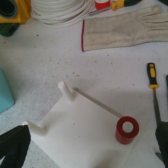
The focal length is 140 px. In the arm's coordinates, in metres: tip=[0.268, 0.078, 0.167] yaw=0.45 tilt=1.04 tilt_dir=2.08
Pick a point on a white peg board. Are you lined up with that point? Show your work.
White peg board: pixel (83, 133)
Spot straight below the gripper: (100, 153)
Error right in the image ≈ -0.030 m
Error up in the image ≈ 0.032 m
Image right, in the arm's axes = (cos(yaw), sin(yaw)) = (cos(0.45), sin(0.45)) = (0.900, 0.435)
Image up, in the arm's axes = (-sin(yaw), cos(yaw)) = (-0.435, 0.900)
Move = error right · image right + error up · image up = -0.030 · (0.900, 0.435) + 0.032 · (-0.435, 0.900) = (-0.041, 0.016) m
New position = tip + move = (0.268, 0.078) + (-0.041, 0.016) = (0.227, 0.094) m
Distance to move = √((-0.041)² + 0.016²) = 0.044 m
Lined up (within 0.02 m)? 0.044 ≥ 0.02, so no
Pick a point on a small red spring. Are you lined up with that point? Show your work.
Small red spring: pixel (126, 130)
Spot straight below the gripper: (100, 153)
Error right in the image ≈ 0.038 m
Error up in the image ≈ 0.022 m
Image right, in the arm's axes = (cos(yaw), sin(yaw)) = (cos(0.45), sin(0.45)) = (0.900, 0.435)
Image up, in the arm's axes = (-sin(yaw), cos(yaw)) = (-0.435, 0.900)
Move = error right · image right + error up · image up = 0.038 · (0.900, 0.435) + 0.022 · (-0.435, 0.900) = (0.025, 0.036) m
New position = tip + move = (0.268, 0.078) + (0.025, 0.036) = (0.293, 0.114) m
Distance to move = √(0.025² + 0.036²) = 0.044 m
Lined up (within 0.02 m)? 0.044 ≥ 0.02, so no
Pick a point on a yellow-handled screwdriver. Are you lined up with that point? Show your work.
Yellow-handled screwdriver: pixel (153, 84)
Spot straight below the gripper: (100, 153)
Error right in the image ≈ 0.110 m
Error up in the image ≈ 0.121 m
Image right, in the arm's axes = (cos(yaw), sin(yaw)) = (cos(0.45), sin(0.45)) = (0.900, 0.435)
Image up, in the arm's axes = (-sin(yaw), cos(yaw)) = (-0.435, 0.900)
Move = error right · image right + error up · image up = 0.110 · (0.900, 0.435) + 0.121 · (-0.435, 0.900) = (0.046, 0.157) m
New position = tip + move = (0.268, 0.078) + (0.046, 0.157) = (0.314, 0.235) m
Distance to move = √(0.046² + 0.157²) = 0.164 m
Lined up (within 0.02 m)? 0.164 ≥ 0.02, so no
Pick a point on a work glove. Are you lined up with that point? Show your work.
Work glove: pixel (132, 26)
Spot straight below the gripper: (100, 153)
Error right in the image ≈ 0.096 m
Error up in the image ≈ 0.295 m
Image right, in the arm's axes = (cos(yaw), sin(yaw)) = (cos(0.45), sin(0.45)) = (0.900, 0.435)
Image up, in the arm's axes = (-sin(yaw), cos(yaw)) = (-0.435, 0.900)
Move = error right · image right + error up · image up = 0.096 · (0.900, 0.435) + 0.295 · (-0.435, 0.900) = (-0.042, 0.307) m
New position = tip + move = (0.268, 0.078) + (-0.042, 0.307) = (0.226, 0.385) m
Distance to move = √((-0.042)² + 0.307²) = 0.310 m
Lined up (within 0.02 m)? 0.310 ≥ 0.02, so no
